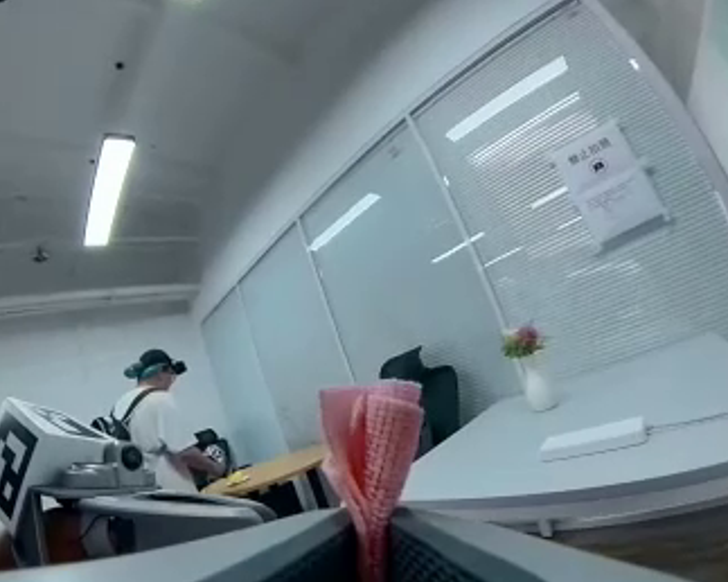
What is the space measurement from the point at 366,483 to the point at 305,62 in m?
3.18

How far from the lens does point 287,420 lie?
2867mm

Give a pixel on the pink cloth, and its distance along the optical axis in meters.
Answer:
[377,427], 0.093 meters

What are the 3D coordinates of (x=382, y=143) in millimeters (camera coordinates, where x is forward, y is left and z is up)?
(2110, -108, 933)

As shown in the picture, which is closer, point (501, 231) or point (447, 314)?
point (501, 231)

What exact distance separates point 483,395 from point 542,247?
817mm

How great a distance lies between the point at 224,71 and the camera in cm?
252.4

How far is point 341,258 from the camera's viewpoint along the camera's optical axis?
92.89 inches

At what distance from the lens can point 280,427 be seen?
9.678 feet

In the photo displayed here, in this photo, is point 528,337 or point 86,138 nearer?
point 528,337

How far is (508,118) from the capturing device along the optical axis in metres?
1.59

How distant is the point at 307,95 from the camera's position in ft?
8.40

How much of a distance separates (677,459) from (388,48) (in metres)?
2.52

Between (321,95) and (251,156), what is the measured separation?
3.203 ft

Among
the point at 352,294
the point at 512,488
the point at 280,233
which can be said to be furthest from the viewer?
the point at 280,233

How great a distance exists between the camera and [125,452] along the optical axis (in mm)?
190

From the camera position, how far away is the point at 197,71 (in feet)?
7.94

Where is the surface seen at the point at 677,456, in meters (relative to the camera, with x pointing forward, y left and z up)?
(0.396, -0.524, -0.255)
